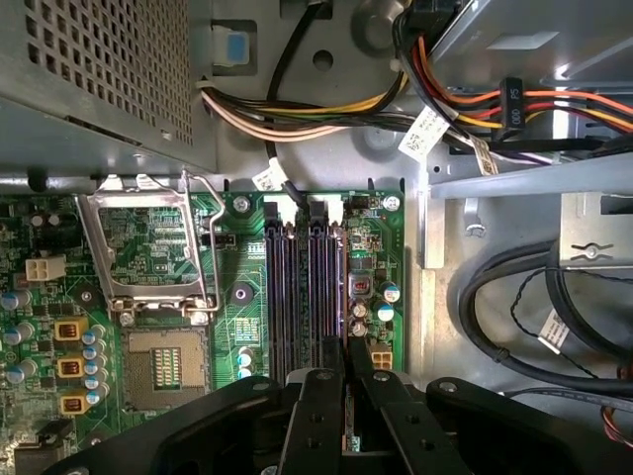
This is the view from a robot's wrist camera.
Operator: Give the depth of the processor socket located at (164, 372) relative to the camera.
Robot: 19.3cm
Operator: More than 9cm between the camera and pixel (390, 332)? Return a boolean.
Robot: true
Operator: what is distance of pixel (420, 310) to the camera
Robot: 20.7cm
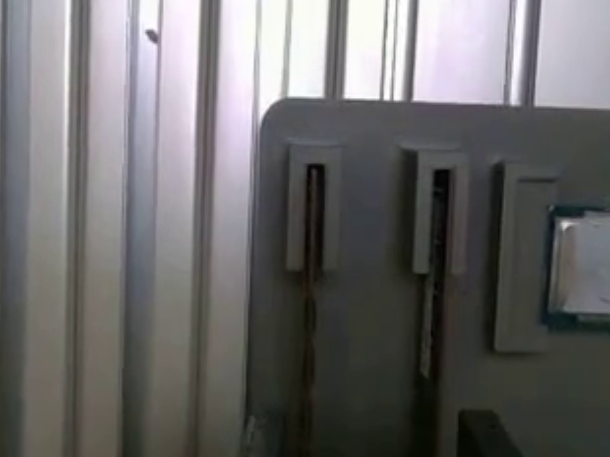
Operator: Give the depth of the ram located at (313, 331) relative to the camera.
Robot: 24.2cm
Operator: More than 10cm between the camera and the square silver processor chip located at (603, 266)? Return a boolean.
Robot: true
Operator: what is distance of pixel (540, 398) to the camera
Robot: 24.9cm
